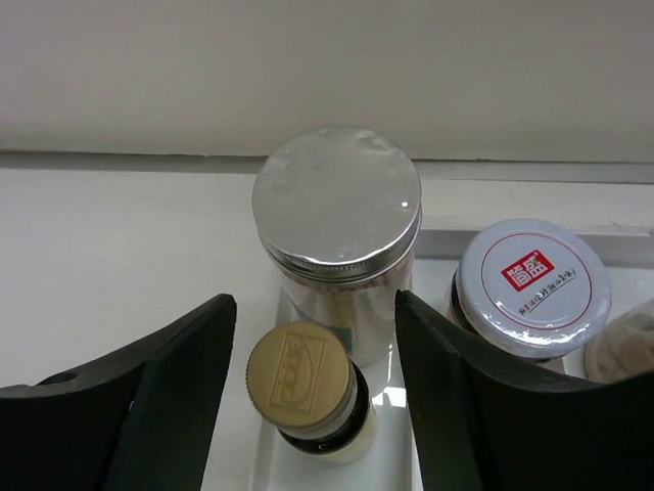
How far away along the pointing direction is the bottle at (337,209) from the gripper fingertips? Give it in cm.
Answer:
1.2
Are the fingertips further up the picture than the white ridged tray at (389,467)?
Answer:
yes
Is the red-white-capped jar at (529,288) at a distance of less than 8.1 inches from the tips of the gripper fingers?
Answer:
yes
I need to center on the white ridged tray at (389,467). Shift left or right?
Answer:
right
